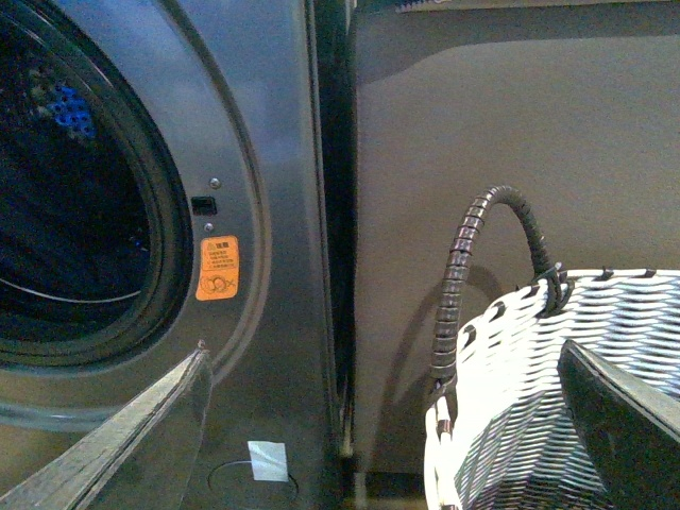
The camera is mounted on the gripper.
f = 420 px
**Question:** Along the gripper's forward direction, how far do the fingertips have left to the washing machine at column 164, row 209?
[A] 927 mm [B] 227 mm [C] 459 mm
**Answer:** B

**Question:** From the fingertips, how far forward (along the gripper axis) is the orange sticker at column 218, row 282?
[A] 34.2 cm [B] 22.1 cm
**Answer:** B

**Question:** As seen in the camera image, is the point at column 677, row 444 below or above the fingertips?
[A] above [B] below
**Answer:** B

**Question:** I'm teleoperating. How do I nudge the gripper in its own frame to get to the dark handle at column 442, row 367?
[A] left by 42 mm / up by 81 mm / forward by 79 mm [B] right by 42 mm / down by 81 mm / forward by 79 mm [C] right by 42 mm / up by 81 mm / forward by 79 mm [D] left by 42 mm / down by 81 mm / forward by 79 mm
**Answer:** B

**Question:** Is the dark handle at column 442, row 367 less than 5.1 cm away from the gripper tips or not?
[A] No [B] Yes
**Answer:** A

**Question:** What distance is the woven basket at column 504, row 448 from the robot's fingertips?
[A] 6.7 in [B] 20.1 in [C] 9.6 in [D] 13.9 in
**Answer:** D

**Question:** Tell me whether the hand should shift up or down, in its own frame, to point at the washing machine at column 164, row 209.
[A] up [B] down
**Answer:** B

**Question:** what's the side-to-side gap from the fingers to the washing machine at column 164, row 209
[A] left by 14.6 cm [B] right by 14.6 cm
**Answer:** A

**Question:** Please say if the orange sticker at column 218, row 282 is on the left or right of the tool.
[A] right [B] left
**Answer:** B

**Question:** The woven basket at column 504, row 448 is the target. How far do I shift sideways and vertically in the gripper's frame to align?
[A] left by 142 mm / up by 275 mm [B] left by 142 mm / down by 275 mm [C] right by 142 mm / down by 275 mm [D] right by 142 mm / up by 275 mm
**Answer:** C

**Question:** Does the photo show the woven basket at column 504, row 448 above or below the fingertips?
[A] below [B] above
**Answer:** A

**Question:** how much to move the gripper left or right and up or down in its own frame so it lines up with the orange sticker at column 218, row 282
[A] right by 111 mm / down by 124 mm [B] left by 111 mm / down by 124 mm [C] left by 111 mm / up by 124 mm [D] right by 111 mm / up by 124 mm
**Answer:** B

